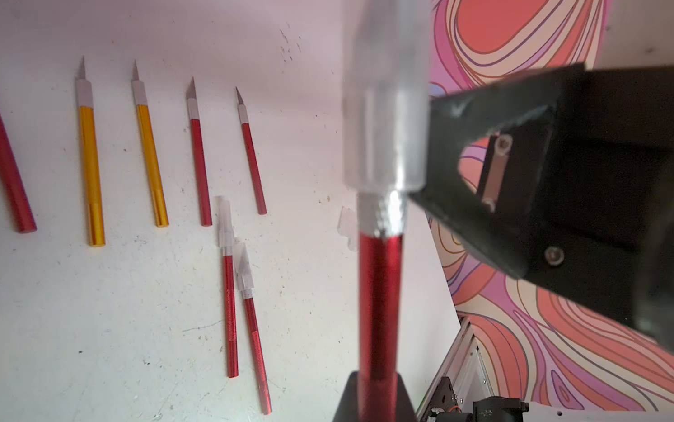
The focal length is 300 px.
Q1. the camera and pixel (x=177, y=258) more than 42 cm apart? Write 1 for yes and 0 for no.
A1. 0

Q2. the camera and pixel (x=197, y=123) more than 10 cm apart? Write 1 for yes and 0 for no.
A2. 1

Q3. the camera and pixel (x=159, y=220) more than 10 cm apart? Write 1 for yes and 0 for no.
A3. 1

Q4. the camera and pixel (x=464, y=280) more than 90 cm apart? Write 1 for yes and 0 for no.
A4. 0

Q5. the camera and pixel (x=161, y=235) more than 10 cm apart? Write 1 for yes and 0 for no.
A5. 1

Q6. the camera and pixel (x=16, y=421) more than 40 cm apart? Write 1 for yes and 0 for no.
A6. 0

